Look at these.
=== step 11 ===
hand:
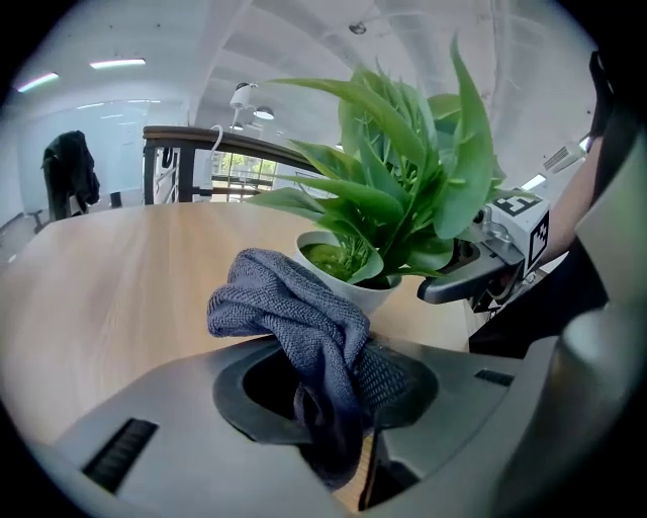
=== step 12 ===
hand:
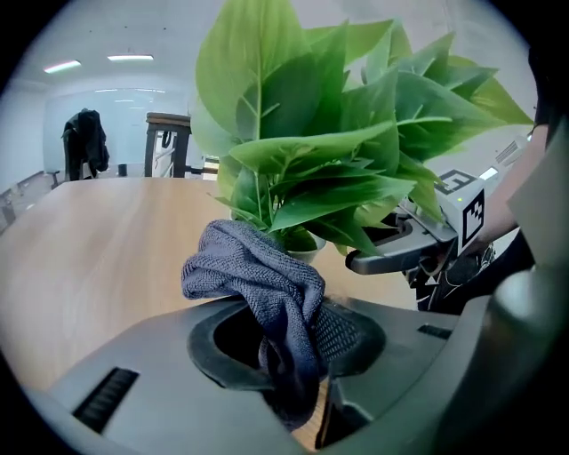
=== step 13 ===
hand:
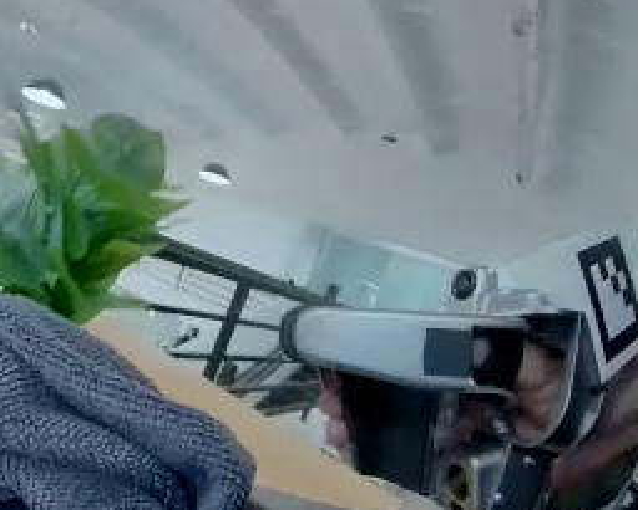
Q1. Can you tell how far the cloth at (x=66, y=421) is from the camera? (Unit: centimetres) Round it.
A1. 6 centimetres.

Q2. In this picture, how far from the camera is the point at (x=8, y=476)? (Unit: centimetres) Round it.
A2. 5 centimetres.

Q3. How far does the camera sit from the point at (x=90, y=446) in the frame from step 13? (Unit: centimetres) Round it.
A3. 6 centimetres.

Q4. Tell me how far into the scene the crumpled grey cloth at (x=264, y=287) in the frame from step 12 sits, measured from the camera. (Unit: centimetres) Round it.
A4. 8 centimetres.

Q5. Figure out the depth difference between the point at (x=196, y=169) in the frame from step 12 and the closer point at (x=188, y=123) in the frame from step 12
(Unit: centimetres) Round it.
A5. 15 centimetres.

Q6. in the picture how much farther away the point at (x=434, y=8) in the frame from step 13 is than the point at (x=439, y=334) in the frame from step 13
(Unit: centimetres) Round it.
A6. 304 centimetres.

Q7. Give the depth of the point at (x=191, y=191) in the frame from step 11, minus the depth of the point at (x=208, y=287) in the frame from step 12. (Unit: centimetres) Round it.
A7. 40 centimetres.

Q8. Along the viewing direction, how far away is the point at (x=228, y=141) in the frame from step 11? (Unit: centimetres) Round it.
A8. 45 centimetres.

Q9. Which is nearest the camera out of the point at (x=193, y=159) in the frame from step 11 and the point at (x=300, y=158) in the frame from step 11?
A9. The point at (x=193, y=159) in the frame from step 11.

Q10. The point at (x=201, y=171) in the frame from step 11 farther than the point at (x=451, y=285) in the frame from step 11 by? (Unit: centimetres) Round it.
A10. 36 centimetres.

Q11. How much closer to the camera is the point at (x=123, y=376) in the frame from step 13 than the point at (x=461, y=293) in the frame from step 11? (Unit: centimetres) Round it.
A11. 3 centimetres.

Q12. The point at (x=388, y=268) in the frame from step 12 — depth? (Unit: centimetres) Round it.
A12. 11 centimetres.

